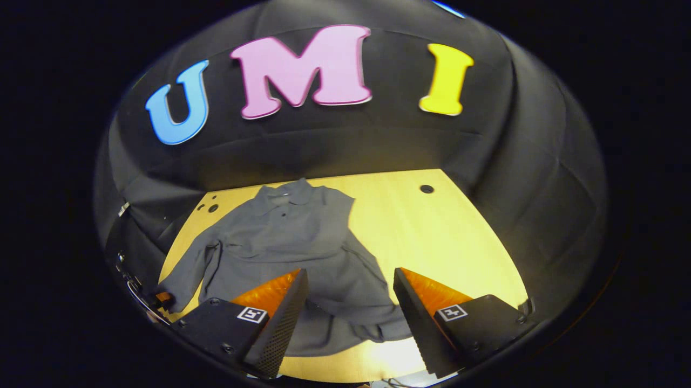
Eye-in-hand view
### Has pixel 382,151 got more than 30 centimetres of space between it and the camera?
yes

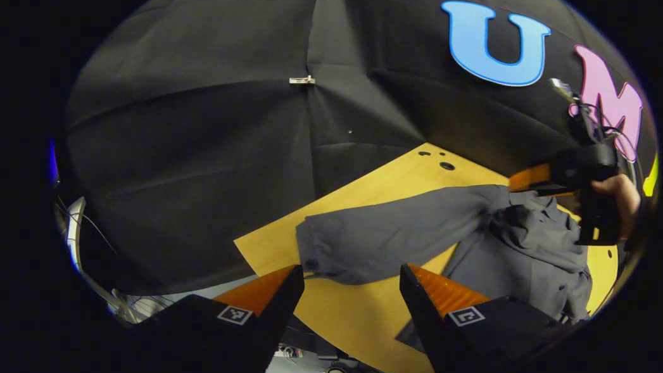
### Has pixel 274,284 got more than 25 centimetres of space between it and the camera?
no

